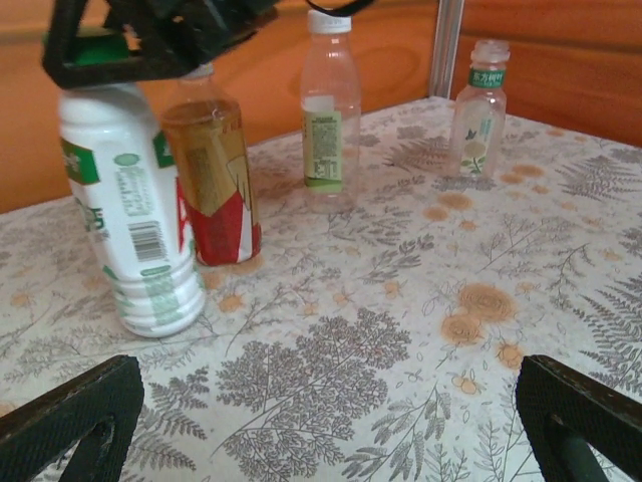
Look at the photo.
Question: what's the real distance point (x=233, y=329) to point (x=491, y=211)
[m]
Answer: 0.313

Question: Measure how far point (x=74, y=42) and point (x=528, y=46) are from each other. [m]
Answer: 0.760

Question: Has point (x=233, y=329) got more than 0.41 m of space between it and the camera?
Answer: no

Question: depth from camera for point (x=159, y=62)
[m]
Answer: 0.168

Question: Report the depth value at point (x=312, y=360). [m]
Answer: 0.279

